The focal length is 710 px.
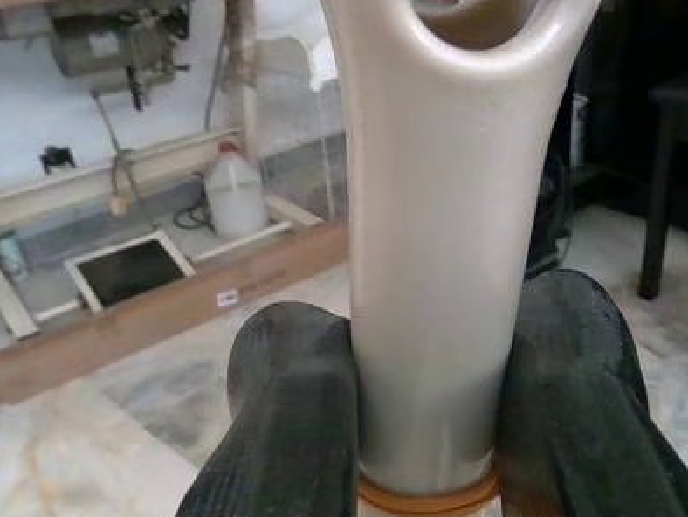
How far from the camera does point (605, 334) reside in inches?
3.89

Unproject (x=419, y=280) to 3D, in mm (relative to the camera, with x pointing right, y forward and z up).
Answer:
(8, 76, -2)

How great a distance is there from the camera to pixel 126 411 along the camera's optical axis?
1.350 meters

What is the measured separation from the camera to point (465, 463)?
91 mm

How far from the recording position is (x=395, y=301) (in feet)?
0.259

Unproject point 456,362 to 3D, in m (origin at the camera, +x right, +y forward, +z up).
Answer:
(0.013, 0.082, -0.012)

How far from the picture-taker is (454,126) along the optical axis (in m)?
0.067

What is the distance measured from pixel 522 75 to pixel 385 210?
0.73 inches

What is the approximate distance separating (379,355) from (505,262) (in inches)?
0.73

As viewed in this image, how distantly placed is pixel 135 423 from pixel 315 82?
0.859 metres

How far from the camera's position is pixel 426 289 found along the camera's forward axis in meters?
0.076

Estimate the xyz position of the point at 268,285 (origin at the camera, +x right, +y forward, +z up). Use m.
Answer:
(-0.173, 1.662, -0.064)

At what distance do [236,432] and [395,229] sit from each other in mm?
29

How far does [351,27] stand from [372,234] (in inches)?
0.86

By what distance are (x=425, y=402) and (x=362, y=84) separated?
0.127 ft

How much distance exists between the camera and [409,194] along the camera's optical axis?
7.2cm

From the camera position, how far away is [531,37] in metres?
0.069

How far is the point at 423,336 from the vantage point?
0.080 meters
